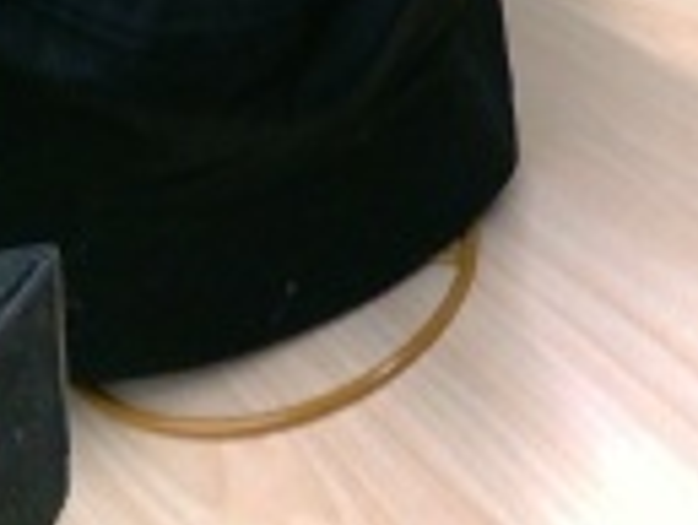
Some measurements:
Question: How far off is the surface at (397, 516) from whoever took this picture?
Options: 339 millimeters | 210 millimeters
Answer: 339 millimeters

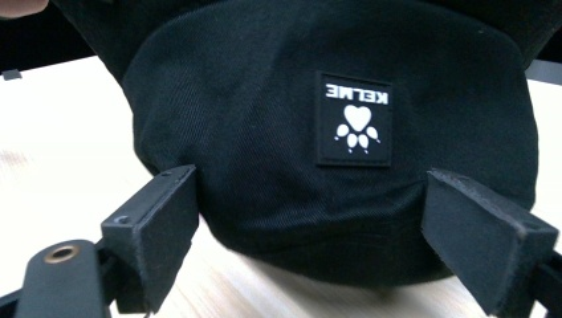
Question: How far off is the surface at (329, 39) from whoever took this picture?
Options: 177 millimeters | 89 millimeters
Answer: 89 millimeters

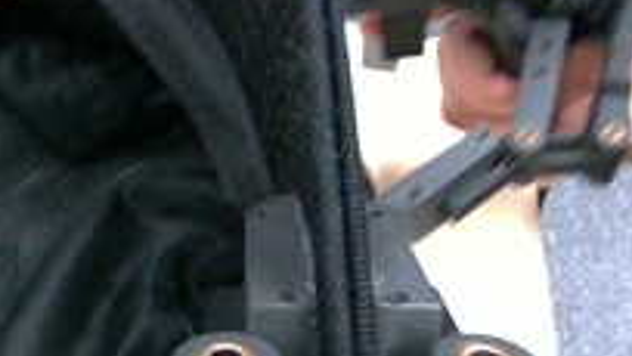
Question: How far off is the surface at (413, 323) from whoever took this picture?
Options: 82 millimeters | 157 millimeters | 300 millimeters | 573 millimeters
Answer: 82 millimeters

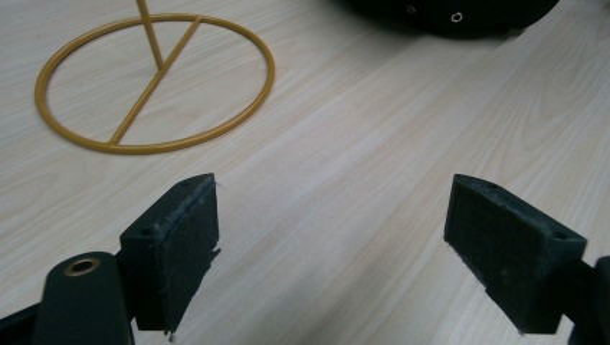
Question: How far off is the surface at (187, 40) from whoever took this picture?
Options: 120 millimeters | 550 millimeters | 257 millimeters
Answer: 257 millimeters

